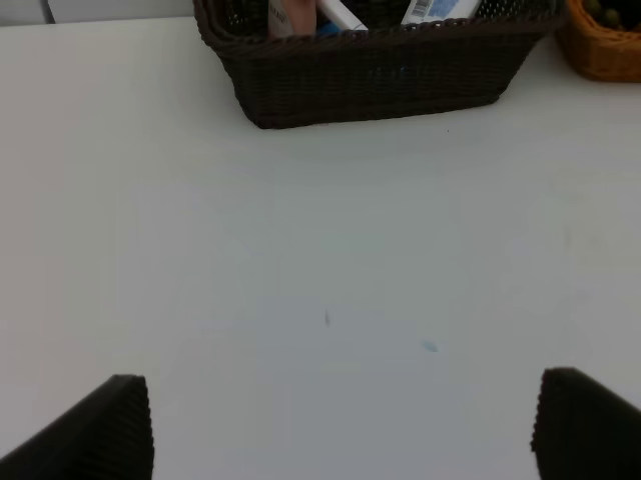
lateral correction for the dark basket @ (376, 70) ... right
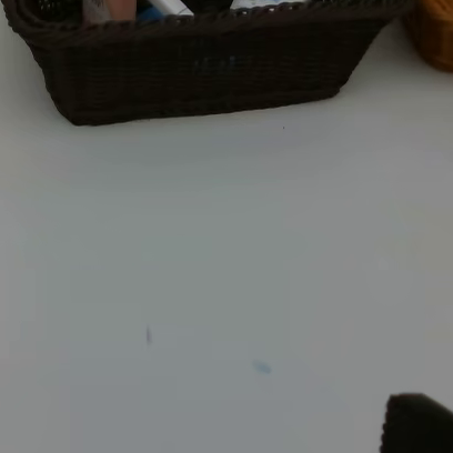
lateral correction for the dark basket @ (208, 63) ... right
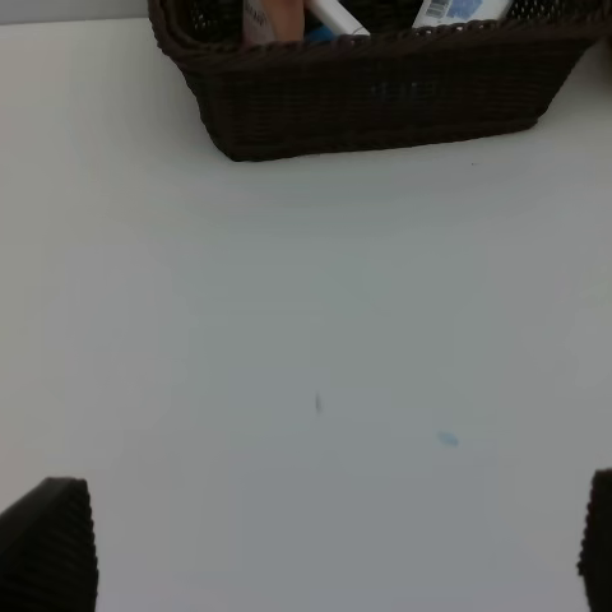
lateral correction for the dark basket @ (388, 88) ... right
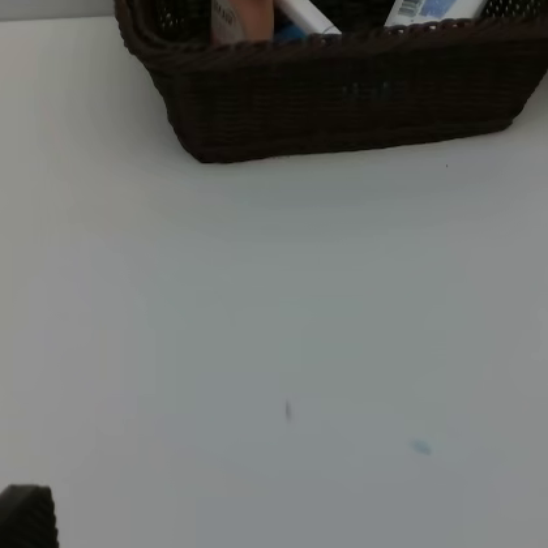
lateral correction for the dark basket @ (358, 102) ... right
